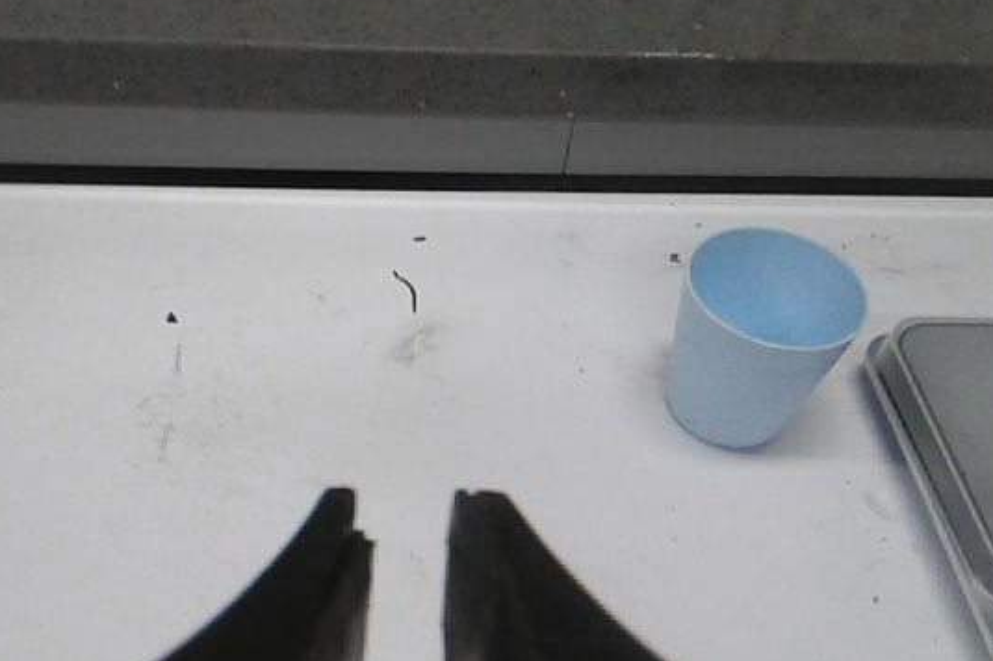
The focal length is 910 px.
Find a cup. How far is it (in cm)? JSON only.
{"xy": [773, 307], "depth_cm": 43.5}
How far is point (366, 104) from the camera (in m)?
0.512
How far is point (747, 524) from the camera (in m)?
0.404
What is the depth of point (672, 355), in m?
0.429
